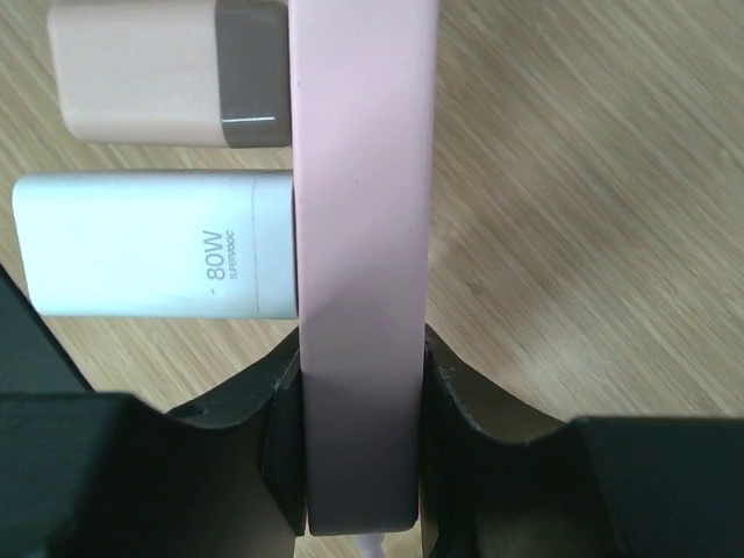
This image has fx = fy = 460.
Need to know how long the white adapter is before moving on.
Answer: 5.6 centimetres
